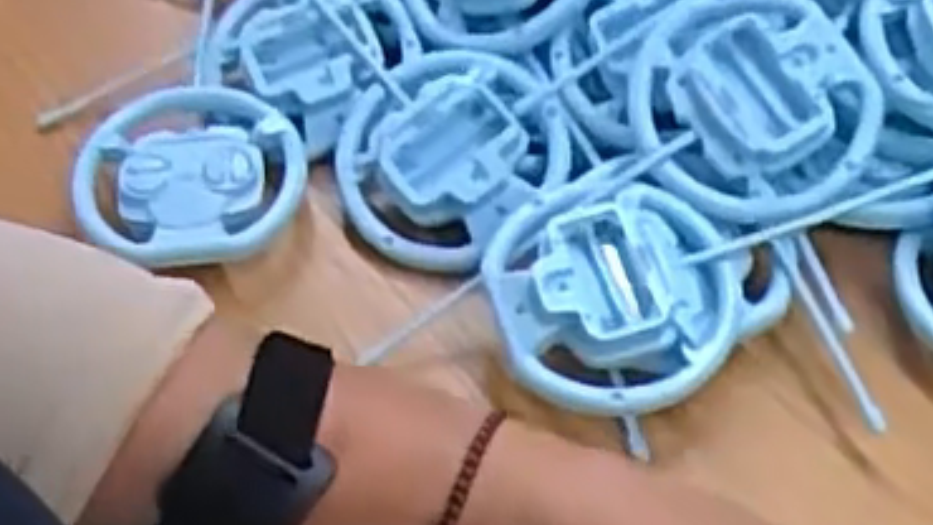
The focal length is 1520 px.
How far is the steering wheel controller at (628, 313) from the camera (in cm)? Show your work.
Endpoints: (486, 292), (743, 292)
Real size ≈ 10.6 cm
Apparent size = 743 - 486 = 257 px
Distance = focal length * real size / apparent size = 1520 * 10.6 / 257 = 62.7 cm
